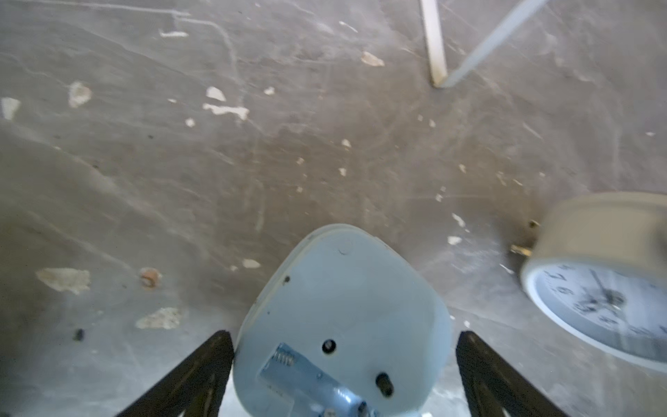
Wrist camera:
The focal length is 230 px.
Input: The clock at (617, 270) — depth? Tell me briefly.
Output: 11.0 cm, roughly.
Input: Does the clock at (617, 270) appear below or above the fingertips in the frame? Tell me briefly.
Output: In the frame, the clock at (617, 270) is above the fingertips.
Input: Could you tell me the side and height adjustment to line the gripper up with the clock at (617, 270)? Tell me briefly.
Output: 12.9 cm right and 1.5 cm up should do it.
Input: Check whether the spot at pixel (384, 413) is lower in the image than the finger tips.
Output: Yes.
